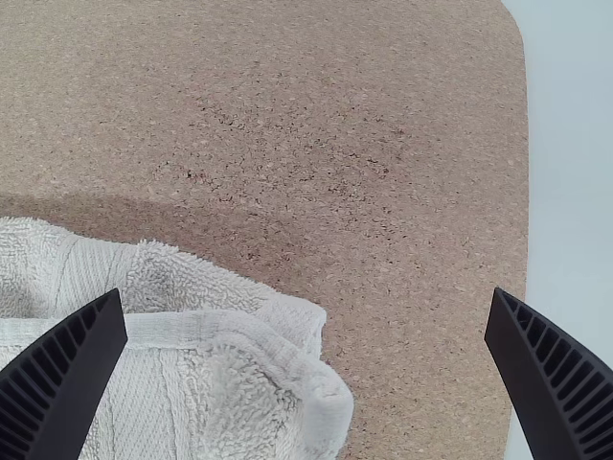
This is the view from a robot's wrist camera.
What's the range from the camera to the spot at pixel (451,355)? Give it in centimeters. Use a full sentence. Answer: Along the camera's viewing axis, the spot at pixel (451,355) is 17.7 cm out.
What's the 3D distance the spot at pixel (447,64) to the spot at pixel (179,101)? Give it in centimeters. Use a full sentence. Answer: The segment joining the spot at pixel (447,64) and the spot at pixel (179,101) has a length of 10.8 cm.
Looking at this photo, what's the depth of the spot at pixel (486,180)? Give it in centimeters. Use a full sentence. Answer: From the lens, the spot at pixel (486,180) is about 19.2 cm away.
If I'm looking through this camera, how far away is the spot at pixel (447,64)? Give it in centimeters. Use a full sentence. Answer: The spot at pixel (447,64) has a depth from the camera of 20.1 cm.
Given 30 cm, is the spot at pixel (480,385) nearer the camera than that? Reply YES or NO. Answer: YES
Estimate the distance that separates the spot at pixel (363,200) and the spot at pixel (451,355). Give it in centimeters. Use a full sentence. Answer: In the real scene, the spot at pixel (363,200) and the spot at pixel (451,355) are separated by 6.3 cm, point to point.
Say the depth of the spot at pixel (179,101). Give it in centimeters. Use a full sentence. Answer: The spot at pixel (179,101) sits 18.3 cm from the camera.
